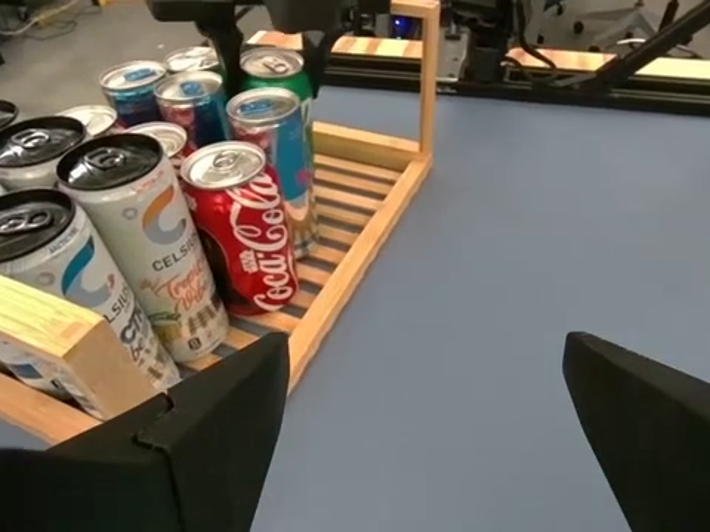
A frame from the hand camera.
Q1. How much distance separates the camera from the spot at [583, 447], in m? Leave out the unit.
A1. 0.30

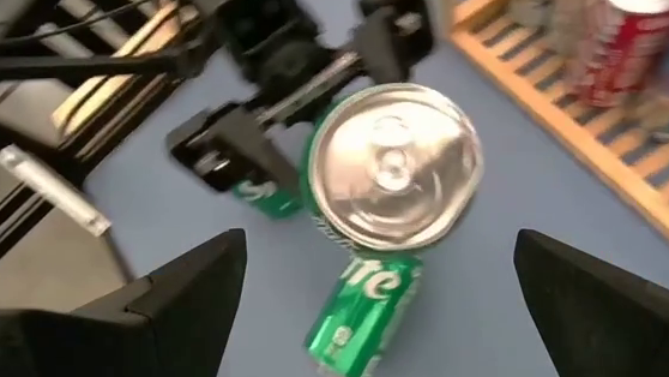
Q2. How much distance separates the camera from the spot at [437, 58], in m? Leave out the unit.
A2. 0.46

